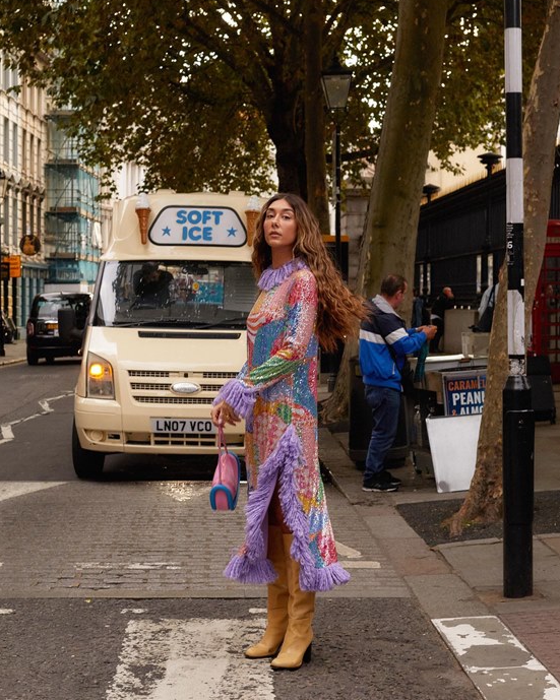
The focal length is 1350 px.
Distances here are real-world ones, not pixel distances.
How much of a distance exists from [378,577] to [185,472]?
203 inches

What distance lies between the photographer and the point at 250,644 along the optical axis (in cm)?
571

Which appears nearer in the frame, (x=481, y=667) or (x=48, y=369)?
(x=481, y=667)

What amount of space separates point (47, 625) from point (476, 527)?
10.4ft

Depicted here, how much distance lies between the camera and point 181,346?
11.5m

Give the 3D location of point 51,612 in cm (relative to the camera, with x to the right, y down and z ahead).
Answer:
(-109, 125, 641)

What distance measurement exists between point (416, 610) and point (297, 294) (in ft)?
6.40

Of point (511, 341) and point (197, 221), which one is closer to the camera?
point (511, 341)

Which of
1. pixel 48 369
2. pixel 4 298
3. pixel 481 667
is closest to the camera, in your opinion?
pixel 481 667

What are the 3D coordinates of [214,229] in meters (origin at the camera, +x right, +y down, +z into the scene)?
(-0.61, -1.14, 12.71)

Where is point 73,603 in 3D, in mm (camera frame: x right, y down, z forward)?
(-1009, 1243, 6599)

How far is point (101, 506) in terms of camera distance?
1003 cm

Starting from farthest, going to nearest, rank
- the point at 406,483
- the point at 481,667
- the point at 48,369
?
the point at 48,369, the point at 406,483, the point at 481,667

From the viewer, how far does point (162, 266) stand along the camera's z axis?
1249 centimetres

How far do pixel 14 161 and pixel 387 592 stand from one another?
6087 centimetres

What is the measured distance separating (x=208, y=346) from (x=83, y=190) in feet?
222

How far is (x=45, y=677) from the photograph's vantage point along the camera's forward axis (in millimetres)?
5224

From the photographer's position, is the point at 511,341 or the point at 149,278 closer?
the point at 511,341

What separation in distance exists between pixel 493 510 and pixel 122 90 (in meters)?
21.8

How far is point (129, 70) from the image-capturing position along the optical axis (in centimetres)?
2819

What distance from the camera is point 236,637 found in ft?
19.2

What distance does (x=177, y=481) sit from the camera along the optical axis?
1166 centimetres

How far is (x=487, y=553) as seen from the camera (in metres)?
7.62
